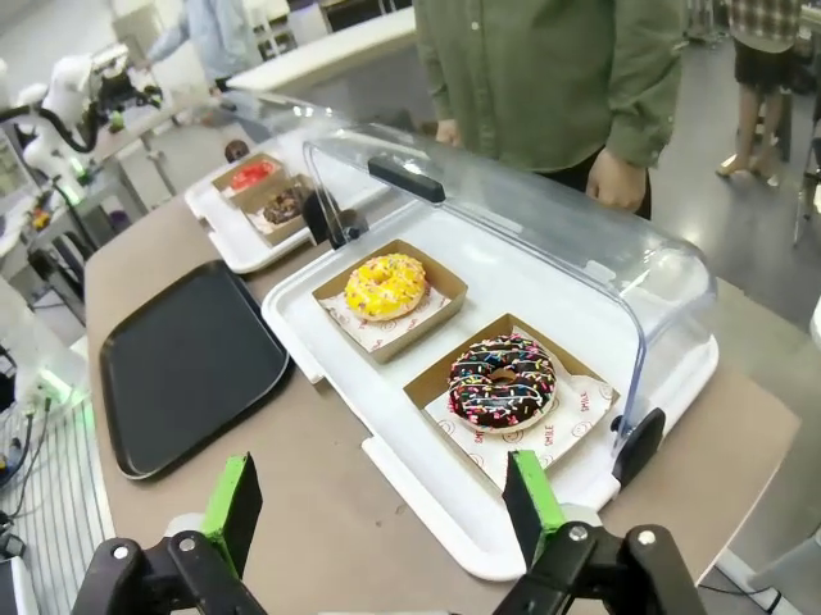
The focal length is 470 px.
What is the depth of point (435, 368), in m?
0.42
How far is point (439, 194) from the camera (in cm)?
31.4
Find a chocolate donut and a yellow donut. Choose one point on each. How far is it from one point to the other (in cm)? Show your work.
Chocolate donut: pixel (503, 381), depth ≈ 38.0 cm
Yellow donut: pixel (386, 287), depth ≈ 50.2 cm
Difference in the image plane ≈ 13.5 cm
Depth difference = 50.2 - 38.0 = 12.2 cm
Total distance = sqrt(difference in the image plane^2 + depth difference^2) = sqrt(13.5^2 + 12.2^2) = 18.2 cm
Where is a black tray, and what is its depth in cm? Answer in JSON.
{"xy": [195, 359], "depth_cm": 56.3}
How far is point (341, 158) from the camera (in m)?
0.41
